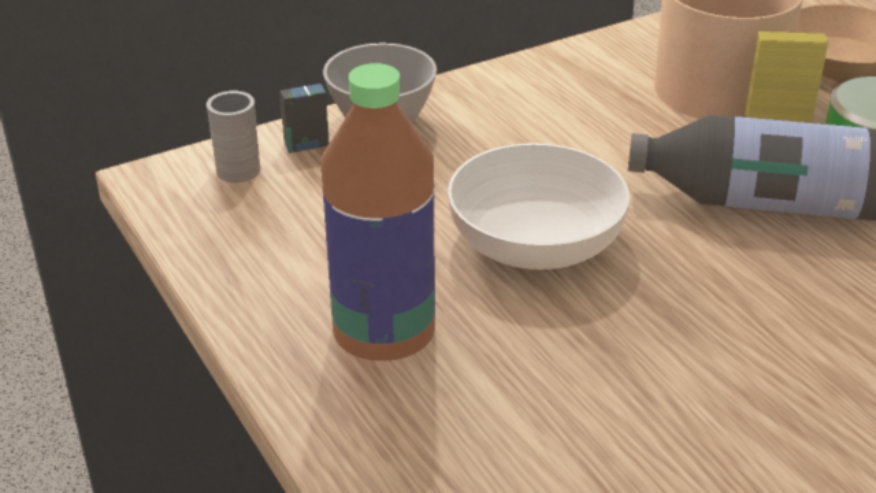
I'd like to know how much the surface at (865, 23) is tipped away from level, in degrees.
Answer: about 55 degrees
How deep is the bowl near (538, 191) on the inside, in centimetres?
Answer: about 3.6 cm
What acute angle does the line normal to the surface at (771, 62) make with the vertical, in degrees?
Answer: about 90 degrees
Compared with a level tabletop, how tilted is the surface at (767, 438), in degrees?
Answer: about 0 degrees
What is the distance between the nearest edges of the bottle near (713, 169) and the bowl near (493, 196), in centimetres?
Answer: about 2.4 cm
